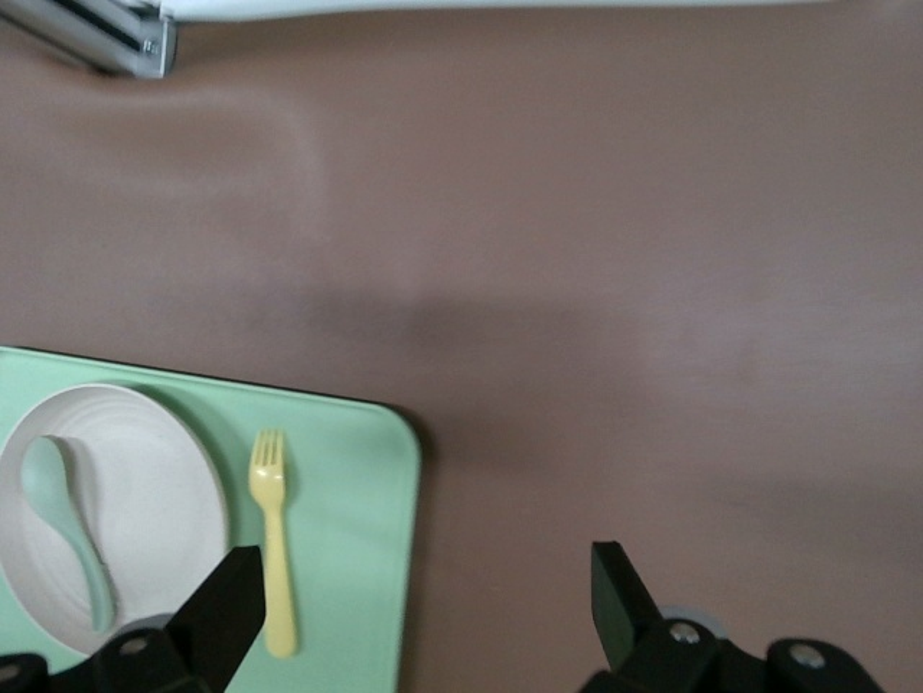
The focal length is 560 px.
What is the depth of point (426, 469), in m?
0.360
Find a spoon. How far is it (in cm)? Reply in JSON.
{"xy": [43, 475], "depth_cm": 39.4}
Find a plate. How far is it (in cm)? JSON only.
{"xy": [146, 490], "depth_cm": 40.3}
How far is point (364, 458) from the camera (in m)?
0.366
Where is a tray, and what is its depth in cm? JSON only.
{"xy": [354, 454], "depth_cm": 36.7}
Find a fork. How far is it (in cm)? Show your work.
Pixel: (267, 461)
Opposite edges: (264, 431), (279, 655)
Span in pixels = √((279 - 264)² + (655 - 431)²) = 225 px
Real span ≈ 15.5 cm
Distance from the camera = focal length · real span / span in pixels = 560 · 15.5 / 225 = 38.6 cm
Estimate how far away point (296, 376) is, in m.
0.378
